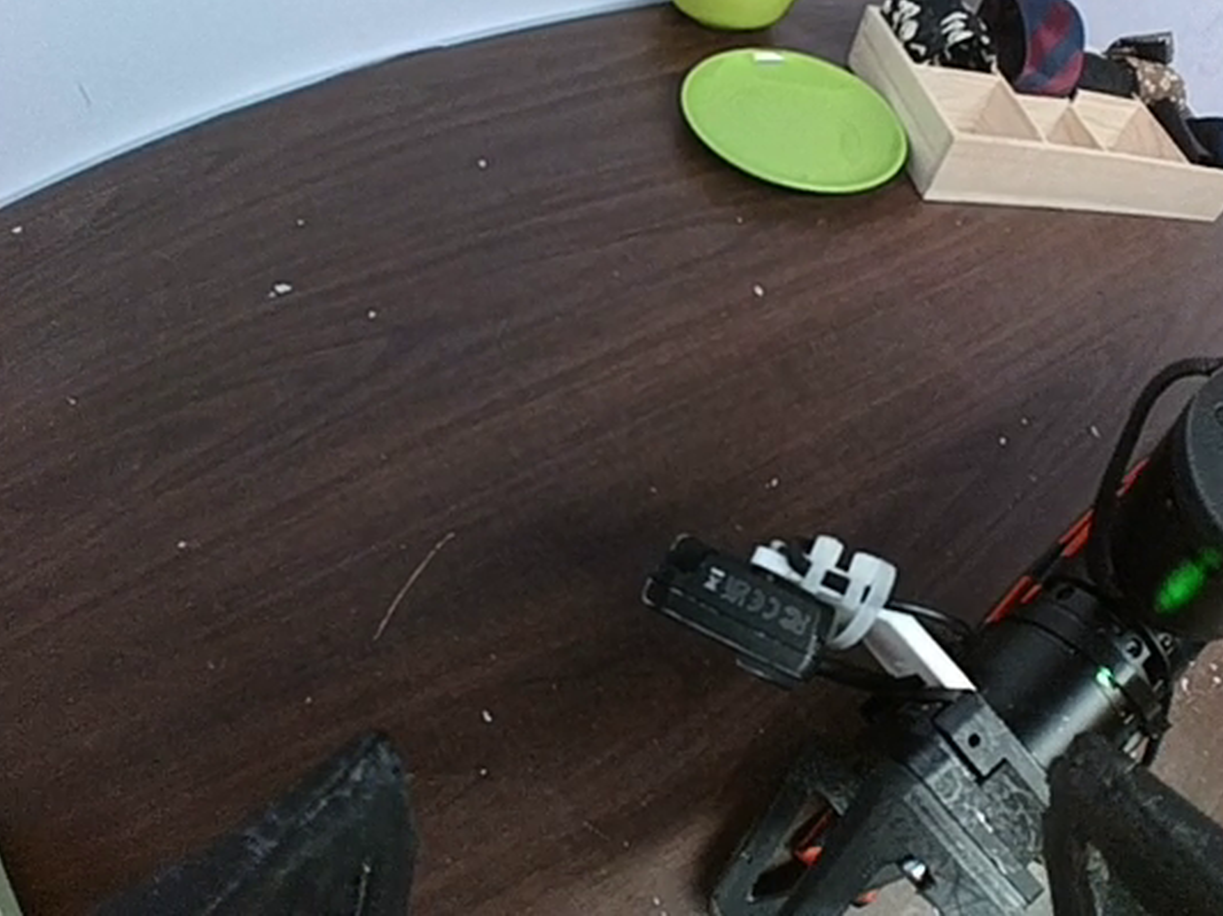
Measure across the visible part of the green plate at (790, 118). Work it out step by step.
True size ≈ 15.2 cm
Edge pixels: (684, 83), (906, 157)
Size in pixels = √((906 - 684)² + (157 - 83)²) = 234 px
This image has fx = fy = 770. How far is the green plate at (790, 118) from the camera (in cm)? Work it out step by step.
Distance from the camera = focal length × true size / size in pixels = 770 × 15.2 / 234 = 50.0 cm
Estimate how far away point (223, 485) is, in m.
0.291
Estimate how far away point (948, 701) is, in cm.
17.7
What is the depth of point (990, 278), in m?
0.455
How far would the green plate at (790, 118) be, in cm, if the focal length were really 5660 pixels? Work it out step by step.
Distance from the camera = focal length × true size / size in pixels = 5660 × 15.2 / 234 = 367.7 cm
